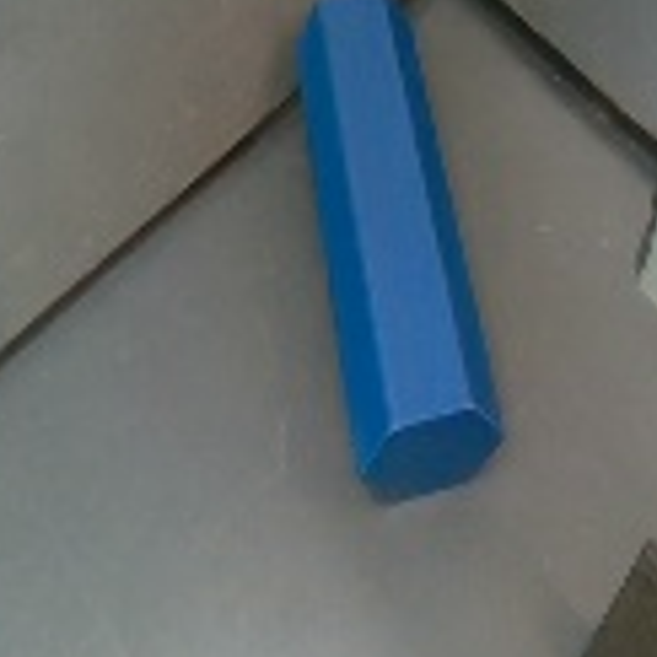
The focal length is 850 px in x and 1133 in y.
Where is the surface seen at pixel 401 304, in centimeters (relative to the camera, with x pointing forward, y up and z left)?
(27.8, 0.6, -2.4)

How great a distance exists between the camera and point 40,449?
32.3 centimetres

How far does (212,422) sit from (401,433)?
8.5cm

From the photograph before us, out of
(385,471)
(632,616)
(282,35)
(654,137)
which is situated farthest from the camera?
(282,35)

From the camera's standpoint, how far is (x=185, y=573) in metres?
0.299

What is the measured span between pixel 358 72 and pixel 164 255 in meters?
0.098

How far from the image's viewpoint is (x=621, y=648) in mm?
255

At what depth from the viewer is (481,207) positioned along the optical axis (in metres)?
0.345

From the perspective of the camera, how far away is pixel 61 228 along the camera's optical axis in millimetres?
336

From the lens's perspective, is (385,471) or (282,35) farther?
(282,35)

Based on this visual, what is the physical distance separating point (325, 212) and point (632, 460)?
13.0cm

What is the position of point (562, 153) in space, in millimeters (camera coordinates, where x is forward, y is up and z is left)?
(351, 56, -101)

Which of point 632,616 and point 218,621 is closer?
point 632,616

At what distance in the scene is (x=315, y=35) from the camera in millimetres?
337

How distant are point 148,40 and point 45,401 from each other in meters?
0.112

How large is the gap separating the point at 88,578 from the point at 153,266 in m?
0.095

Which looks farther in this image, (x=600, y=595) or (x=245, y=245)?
(x=245, y=245)

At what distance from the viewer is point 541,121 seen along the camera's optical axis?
0.359 m

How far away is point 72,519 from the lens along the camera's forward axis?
31.1 cm

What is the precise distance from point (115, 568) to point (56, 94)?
0.134m

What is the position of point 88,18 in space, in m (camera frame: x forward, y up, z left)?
(0.329, 0.090, 0.092)

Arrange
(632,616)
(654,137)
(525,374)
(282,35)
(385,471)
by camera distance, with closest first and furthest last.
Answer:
(632,616)
(385,471)
(525,374)
(654,137)
(282,35)

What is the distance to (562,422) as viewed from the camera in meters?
0.305
